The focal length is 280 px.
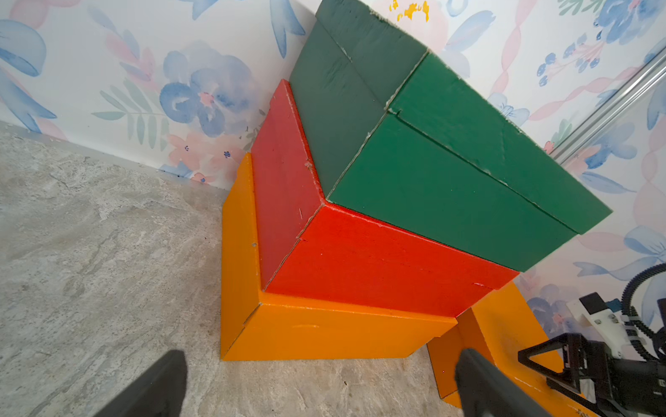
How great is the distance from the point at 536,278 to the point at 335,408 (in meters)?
0.662

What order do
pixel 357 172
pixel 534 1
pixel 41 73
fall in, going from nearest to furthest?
pixel 357 172, pixel 41 73, pixel 534 1

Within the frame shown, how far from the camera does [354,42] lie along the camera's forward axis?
23.7cm

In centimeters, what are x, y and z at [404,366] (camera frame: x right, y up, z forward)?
(11.6, -24.2, 47.8)

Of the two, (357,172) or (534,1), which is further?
(534,1)

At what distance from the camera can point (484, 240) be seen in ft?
1.030

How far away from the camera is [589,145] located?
727 mm

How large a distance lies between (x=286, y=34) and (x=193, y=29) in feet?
0.416

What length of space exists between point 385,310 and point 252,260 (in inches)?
7.12

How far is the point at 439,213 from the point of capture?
10.37 inches

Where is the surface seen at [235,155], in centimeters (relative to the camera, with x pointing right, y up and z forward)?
(-17.8, 9.0, 50.8)

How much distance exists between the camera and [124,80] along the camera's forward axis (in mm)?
389

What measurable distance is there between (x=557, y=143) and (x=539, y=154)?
0.644 metres

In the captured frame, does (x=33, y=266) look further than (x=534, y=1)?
No

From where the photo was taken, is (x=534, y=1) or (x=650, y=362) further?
(x=534, y=1)

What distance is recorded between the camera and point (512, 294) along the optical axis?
61.1 cm

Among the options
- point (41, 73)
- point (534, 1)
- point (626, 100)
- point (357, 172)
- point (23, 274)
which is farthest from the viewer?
point (626, 100)

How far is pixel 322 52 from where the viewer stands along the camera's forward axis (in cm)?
29.6

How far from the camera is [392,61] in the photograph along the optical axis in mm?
184

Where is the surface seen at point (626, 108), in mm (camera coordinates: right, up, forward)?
(672, 216, 666)

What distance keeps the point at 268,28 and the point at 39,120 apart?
352mm

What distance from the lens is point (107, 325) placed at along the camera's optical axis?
28.6 centimetres

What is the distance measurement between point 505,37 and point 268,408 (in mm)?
662
